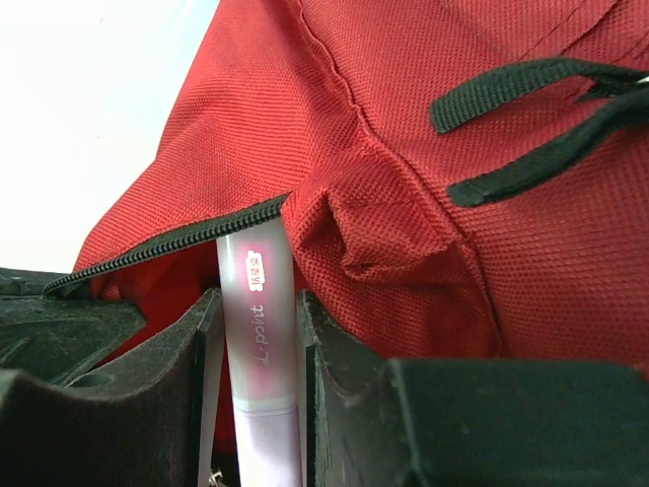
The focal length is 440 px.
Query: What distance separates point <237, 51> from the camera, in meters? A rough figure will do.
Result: 0.16 meters.
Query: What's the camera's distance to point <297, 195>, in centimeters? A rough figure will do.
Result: 11 centimeters.
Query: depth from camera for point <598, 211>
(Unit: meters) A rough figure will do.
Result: 0.08 meters.
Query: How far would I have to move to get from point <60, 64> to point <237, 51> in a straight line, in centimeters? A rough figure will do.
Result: 27 centimeters.
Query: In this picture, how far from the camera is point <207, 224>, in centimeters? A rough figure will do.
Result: 12 centimeters.
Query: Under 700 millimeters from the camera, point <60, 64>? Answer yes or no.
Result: Yes.
